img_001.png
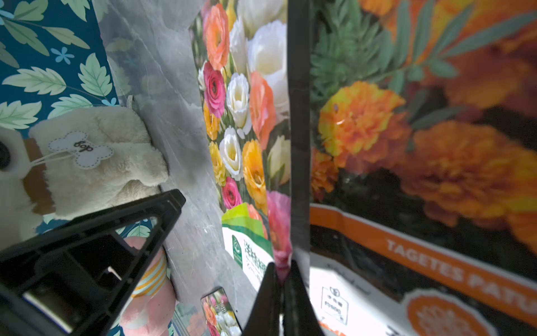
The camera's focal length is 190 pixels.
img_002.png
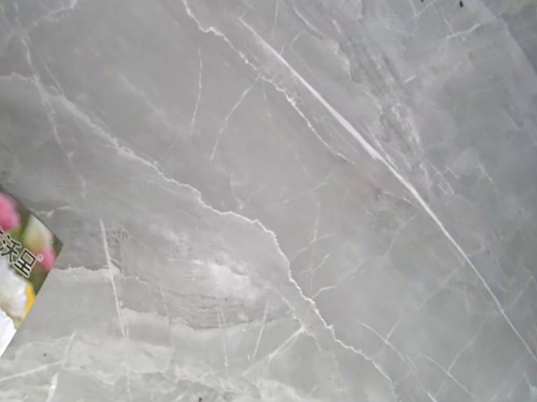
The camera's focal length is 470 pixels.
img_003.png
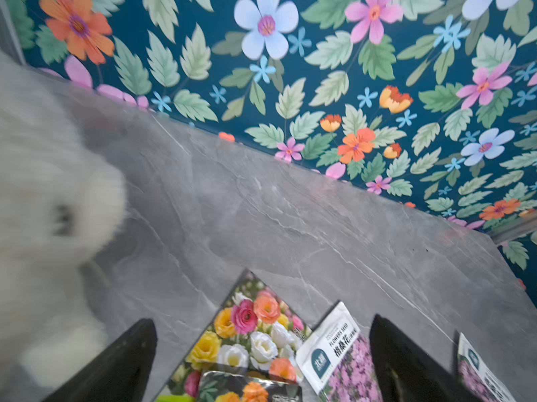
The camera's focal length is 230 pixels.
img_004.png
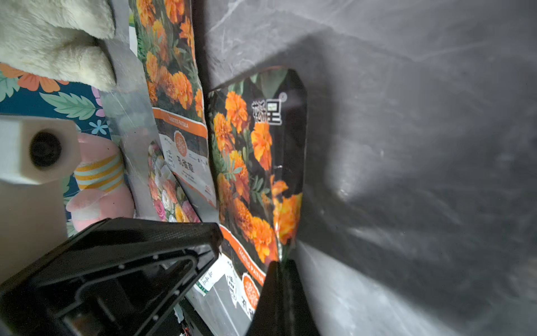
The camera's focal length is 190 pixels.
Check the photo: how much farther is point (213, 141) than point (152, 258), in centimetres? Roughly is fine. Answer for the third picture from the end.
I'd say 4 cm.
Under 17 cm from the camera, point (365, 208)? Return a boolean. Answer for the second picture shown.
False
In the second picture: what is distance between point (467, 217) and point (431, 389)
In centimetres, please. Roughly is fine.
approx 12 cm
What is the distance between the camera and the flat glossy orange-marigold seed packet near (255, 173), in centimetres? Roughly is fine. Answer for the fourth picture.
About 10 cm from the camera.
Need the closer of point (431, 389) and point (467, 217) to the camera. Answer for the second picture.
Point (431, 389) is closest.
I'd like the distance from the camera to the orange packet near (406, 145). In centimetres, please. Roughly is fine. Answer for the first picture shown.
The camera is 6 cm from the orange packet near (406, 145).
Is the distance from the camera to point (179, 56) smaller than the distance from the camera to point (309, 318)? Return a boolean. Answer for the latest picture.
False
